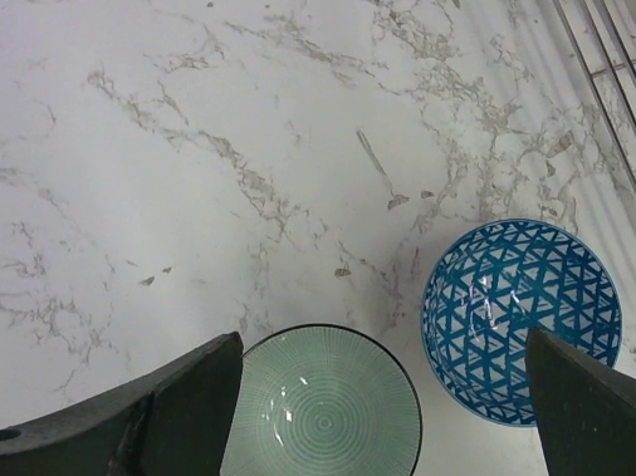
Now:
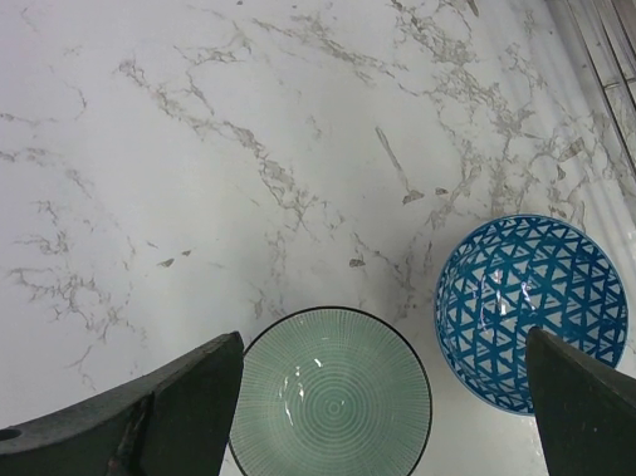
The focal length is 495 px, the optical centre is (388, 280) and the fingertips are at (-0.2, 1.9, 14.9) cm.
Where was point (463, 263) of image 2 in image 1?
[450, 270]
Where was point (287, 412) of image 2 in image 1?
[275, 431]
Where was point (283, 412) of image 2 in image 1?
[272, 431]
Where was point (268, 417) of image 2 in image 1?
[256, 437]
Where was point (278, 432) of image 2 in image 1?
[267, 452]
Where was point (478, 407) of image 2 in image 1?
[469, 420]
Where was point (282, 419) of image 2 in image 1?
[271, 438]
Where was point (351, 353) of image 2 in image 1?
[339, 367]
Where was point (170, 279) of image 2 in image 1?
[152, 298]
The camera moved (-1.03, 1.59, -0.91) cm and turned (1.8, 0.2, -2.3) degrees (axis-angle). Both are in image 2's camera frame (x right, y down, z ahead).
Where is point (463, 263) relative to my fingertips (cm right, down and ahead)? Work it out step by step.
Match in image 1: (450, 270)
Lens distortion: small
With the camera's turn undone = (450, 270) rotated by (-1.8, -0.2, 2.3) degrees = (448, 288)
Shift in y = 288 - 263 = 25 px
Pixels from centre = 288 - 280 = 8 px
Depth = (focal length * move down - pixels from centre * move ahead) / shift = (495 * 1.59 - 8 * (-0.91)) / 25 = (787.05 - (-7.28)) / 25 = 794.33 / 25 = 31.8 cm
Right of the camera = (x - centre x) * depth / focal length = (463 - 388) * 31.8 / 495 = 4.8 cm
Down from the camera = (y - centre y) * depth / focal length = (263 - 280) * 31.8 / 495 = -1.1 cm
From the fingertips = (right, down, depth) - fingertips = (4.8, -1.1, 31.8) - (-0.2, 1.9, 14.9) = (5.0, -3.0, 16.9) cm
Would the fingertips close on that exact spot? no
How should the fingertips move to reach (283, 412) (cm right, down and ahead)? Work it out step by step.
Match in image 1: (272, 431)
Lens distortion: small
With the camera's turn undone = (272, 431) rotated by (-1.8, -0.2, 2.3) degrees = (263, 443)
Shift in y = 443 - 412 = 31 px
Pixels from centre = 443 - 280 = 163 px
Depth = (focal length * move down - pixels from centre * move ahead) / shift = (495 * 1.59 - 163 * (-0.91)) / 31 = (787.05 - (-148.33)) / 31 = 935.38 / 31 = 30.2 cm
Right of the camera = (x - centre x) * depth / focal length = (283 - 388) * 30.2 / 495 = -6.4 cm
Down from the camera = (y - centre y) * depth / focal length = (412 - 280) * 30.2 / 495 = 8.1 cm
From the fingertips = (right, down, depth) - fingertips = (-6.4, 8.1, 30.2) - (-0.2, 1.9, 14.9) = (-6.2, 6.2, 15.3) cm
Would the fingertips close on that exact spot? no
